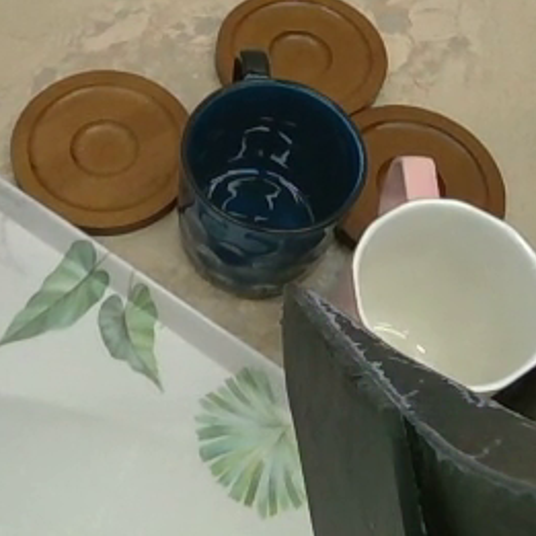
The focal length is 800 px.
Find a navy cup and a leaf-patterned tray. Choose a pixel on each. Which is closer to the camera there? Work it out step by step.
Navy cup: at (272, 150), depth ≈ 42.9 cm
Leaf-patterned tray: at (116, 500), depth ≈ 37.3 cm
Comparison: 37.3 < 42.9
Answer: leaf-patterned tray
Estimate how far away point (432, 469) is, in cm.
7.3
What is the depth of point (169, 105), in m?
0.489
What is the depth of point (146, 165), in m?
0.468
